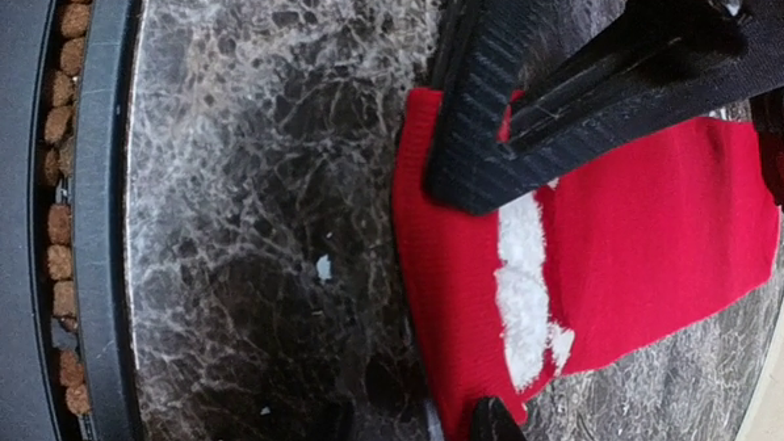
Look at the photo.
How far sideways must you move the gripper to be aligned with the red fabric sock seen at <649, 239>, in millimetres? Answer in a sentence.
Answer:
With respect to the gripper tips, the lateral displacement of the red fabric sock seen at <649, 239> is 78 mm right.
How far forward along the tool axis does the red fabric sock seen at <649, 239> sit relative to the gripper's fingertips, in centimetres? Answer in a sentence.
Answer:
The approach-axis offset between the TCP and the red fabric sock seen at <649, 239> is 6.5 cm.
